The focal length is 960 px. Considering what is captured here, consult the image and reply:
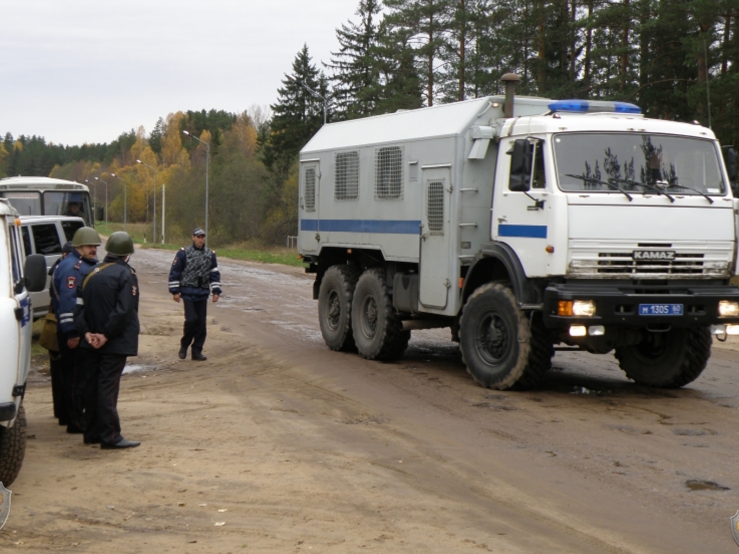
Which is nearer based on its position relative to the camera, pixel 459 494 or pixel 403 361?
pixel 459 494

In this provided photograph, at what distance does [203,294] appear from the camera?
14.0m

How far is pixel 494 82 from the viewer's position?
40.3 m

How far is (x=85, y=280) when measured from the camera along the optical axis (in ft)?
27.4

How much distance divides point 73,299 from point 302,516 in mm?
3555

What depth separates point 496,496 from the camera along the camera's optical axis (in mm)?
6747

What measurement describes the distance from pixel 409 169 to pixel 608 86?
87.0 feet

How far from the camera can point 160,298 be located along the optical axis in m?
24.4

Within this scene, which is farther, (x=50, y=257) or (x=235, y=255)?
(x=235, y=255)

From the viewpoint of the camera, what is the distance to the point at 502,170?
11.4 metres

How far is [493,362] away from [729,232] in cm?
298

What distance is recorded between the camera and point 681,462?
7.69m

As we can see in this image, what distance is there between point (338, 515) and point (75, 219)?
11.9 meters

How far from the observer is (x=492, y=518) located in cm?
620

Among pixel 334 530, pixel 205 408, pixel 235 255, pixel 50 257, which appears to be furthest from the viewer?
pixel 235 255

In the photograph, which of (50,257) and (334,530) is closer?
(334,530)

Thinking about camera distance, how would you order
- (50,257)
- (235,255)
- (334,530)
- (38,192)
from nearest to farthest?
(334,530) → (50,257) → (38,192) → (235,255)

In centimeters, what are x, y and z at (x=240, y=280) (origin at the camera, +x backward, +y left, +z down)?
(-3141, 425, 13)

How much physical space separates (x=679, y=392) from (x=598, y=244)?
2.38 meters

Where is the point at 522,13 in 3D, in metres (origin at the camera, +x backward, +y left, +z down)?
(-40.10, -6.38, -11.02)

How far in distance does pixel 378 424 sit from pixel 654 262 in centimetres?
346

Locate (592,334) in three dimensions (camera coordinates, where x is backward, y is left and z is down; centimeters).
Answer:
(-1009, -234, 60)

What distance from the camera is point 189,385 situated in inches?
469
